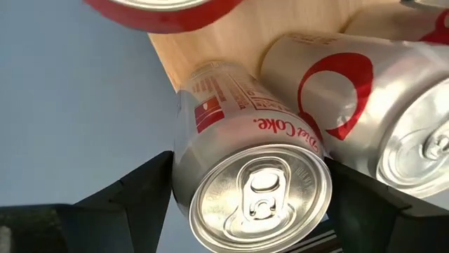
Gripper-view vertical move to the silver can near 412,21: up
the silver can near 412,21 left/right of gripper: right
gap fingertips the silver-and-red can near 253,185: 1.2 in
